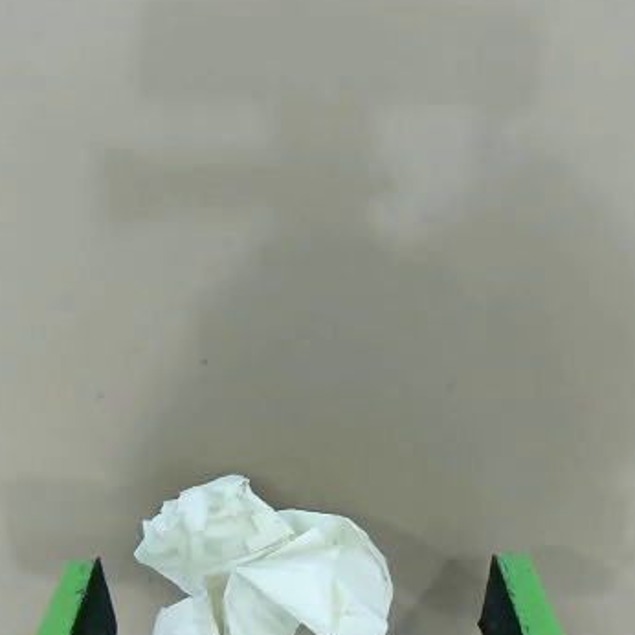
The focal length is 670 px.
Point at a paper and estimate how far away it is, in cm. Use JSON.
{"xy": [263, 571], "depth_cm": 12.6}
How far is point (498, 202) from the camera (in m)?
0.125
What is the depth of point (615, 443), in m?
0.139
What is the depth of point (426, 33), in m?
0.115
